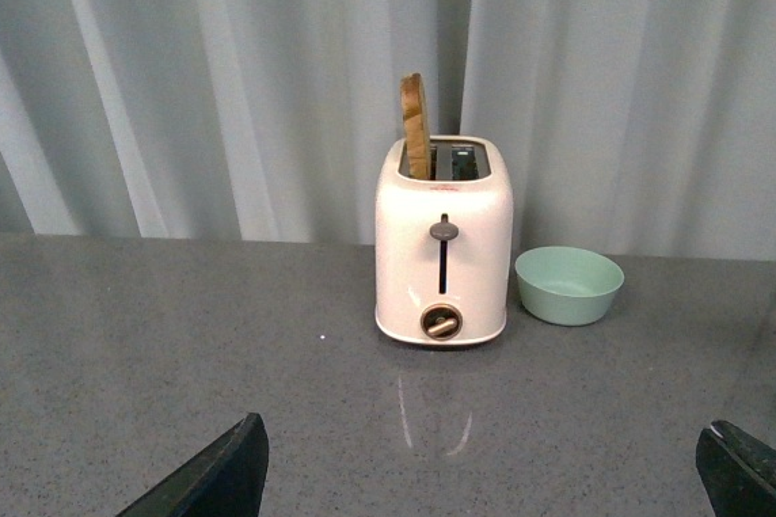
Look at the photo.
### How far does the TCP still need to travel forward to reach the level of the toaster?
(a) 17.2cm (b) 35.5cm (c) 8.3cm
b

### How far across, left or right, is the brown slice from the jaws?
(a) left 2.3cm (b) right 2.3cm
a

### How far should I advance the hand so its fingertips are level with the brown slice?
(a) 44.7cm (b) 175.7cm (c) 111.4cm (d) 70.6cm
a

